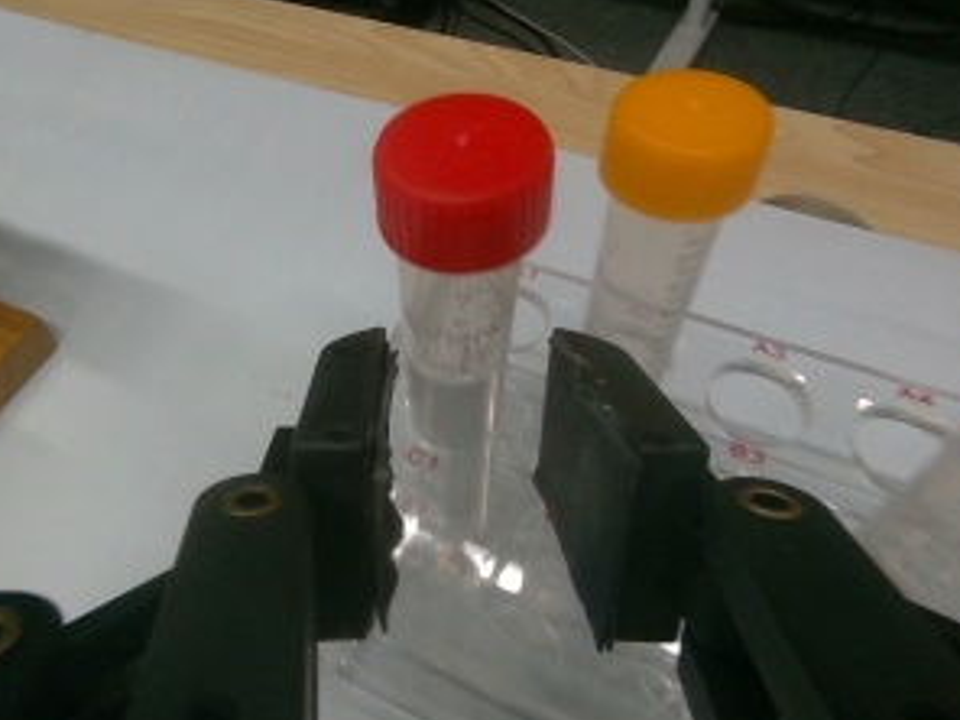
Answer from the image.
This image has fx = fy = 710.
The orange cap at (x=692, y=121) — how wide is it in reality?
19 mm
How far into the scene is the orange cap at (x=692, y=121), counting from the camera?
90 mm
